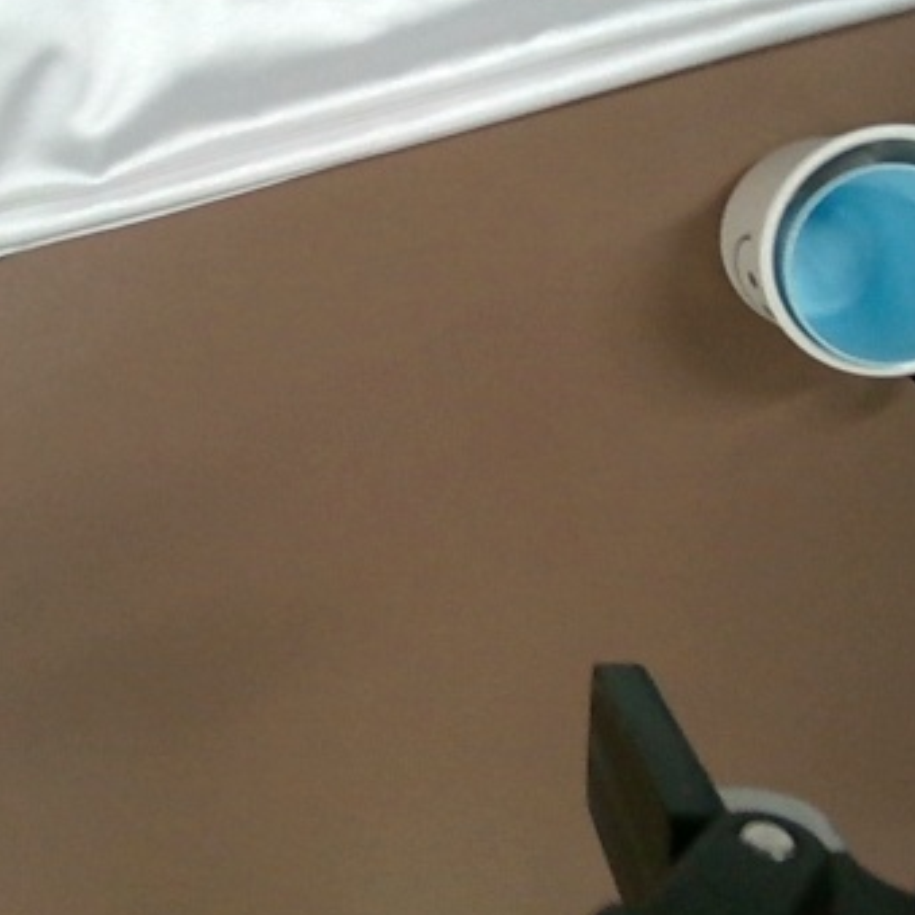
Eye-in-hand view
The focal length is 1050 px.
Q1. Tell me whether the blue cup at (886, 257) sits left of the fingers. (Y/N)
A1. N

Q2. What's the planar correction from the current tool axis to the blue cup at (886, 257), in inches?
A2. right: 9.3 in, up: 2.5 in

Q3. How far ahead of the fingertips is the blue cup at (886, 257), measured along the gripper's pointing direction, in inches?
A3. 11.2 in

